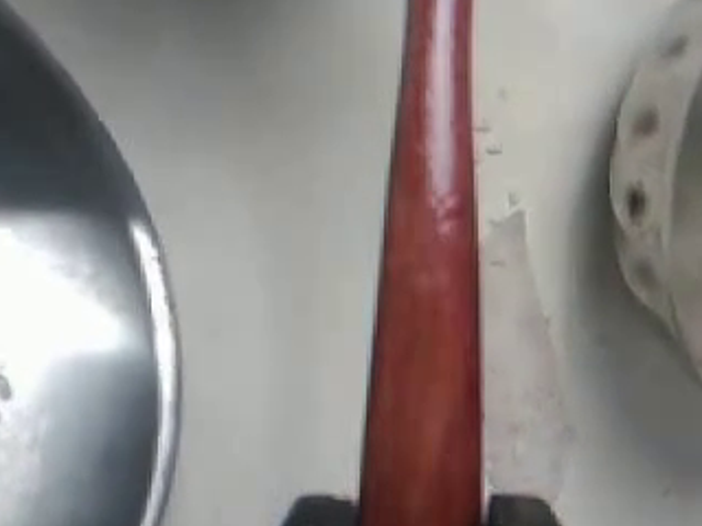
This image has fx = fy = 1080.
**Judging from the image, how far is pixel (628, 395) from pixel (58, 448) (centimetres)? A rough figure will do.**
16 cm

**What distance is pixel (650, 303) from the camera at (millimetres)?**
244 mm

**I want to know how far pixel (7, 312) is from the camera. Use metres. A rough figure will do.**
0.21 m

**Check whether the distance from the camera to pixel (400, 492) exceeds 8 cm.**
Yes

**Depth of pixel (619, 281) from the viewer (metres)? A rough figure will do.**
0.29 m

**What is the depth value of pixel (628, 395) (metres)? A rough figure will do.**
0.30 m

